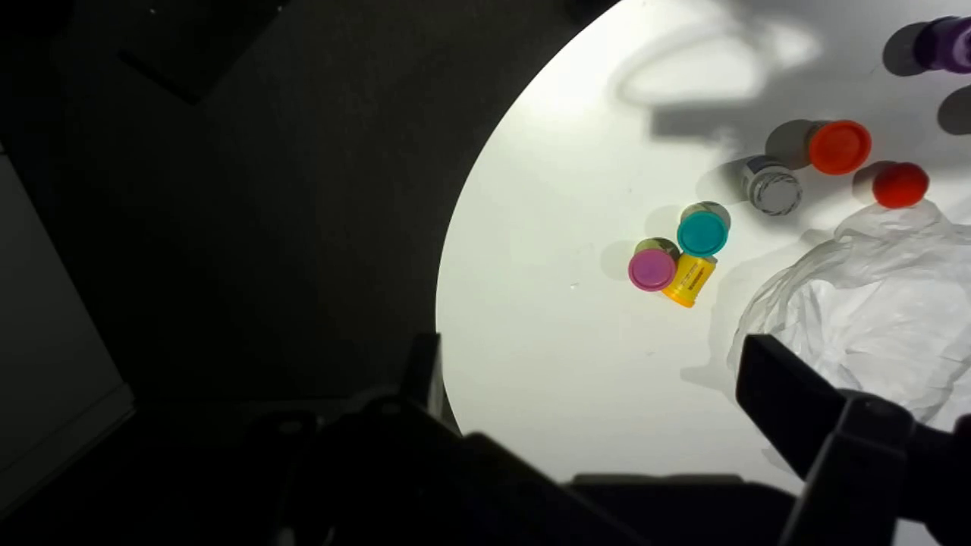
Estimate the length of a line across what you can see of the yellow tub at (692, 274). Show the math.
Actual span ~ 5.8 cm
Edge pixels: (675, 302), (700, 257)
Apparent span = sqrt((700 - 675)**2 + (302 - 257)**2) = 51 px
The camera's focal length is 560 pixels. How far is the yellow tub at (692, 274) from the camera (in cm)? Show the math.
Depth = focal length * actual span / apparent span = 560 * 5.8 / 51 = 63.7 cm
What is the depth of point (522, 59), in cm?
137.8
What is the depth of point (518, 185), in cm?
67.9
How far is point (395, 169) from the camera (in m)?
1.580
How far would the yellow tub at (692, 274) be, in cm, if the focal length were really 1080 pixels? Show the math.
Depth = focal length * actual span / apparent span = 1080 * 5.8 / 51 = 122.8 cm
